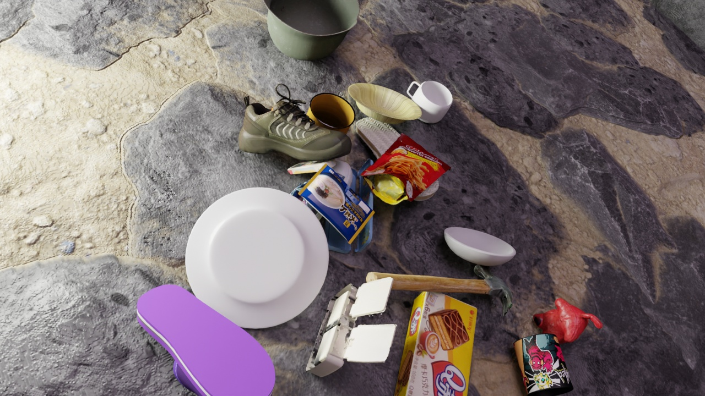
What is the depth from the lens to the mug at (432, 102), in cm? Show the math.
Opposite edges: (407, 95), (452, 95)
Actual span across the line of sight ≈ 11.3 cm
Span in pixels = 452 − 407 = 45 px
Focal length ≈ 510 px
Distance from the camera = focal length × actual span / span in pixels = 510 × 11.3 / 45 = 128.1 cm
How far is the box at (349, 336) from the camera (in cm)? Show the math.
Opposite edges: (391, 278), (307, 371)
Actual span across the line of sight ≈ 20.3 cm
Span in pixels = √((391 − 307)² + (371 − 278)²) = 125 px
Distance from the camera = focal length × actual span / span in pixels = 510 × 20.3 / 125 = 82.8 cm
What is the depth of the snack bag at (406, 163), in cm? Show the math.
Opposite edges: (366, 177), (408, 136)
Actual span across the line of sight ≈ 12.4 cm
Span in pixels = √((408 − 366)² + (177 − 136)²) = 59 px
Distance from the camera = focal length × actual span / span in pixels = 510 × 12.4 / 59 = 107.2 cm
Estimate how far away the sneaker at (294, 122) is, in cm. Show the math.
Opposite edges: (240, 129), (351, 145)
Actual span across the line of sight ≈ 22.0 cm
Span in pixels = √((351 − 240)² + (145 − 129)²) = 112 px
Distance from the camera = focal length × actual span / span in pixels = 510 × 22.0 / 112 = 100.2 cm
